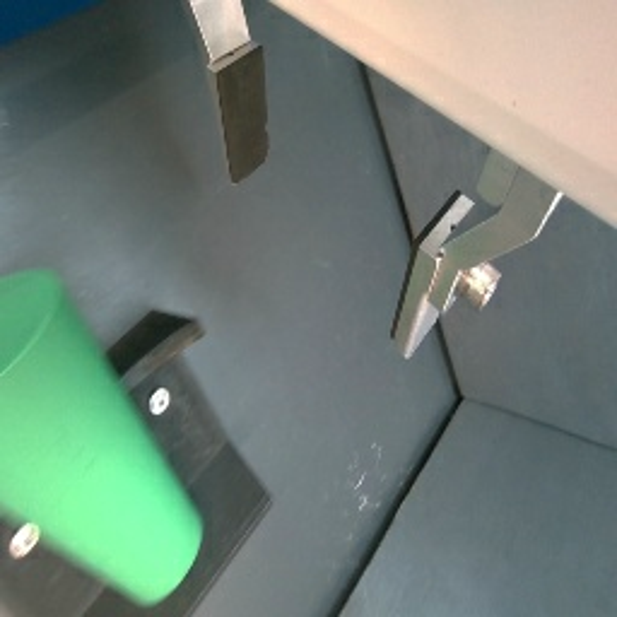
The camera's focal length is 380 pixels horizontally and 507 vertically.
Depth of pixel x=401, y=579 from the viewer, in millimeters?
304
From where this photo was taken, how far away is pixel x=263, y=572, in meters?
0.264
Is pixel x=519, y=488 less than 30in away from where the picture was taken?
Yes
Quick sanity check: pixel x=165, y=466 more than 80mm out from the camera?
Yes
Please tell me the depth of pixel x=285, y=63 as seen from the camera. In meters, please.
0.262
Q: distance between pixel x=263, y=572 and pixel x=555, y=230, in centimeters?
30.6
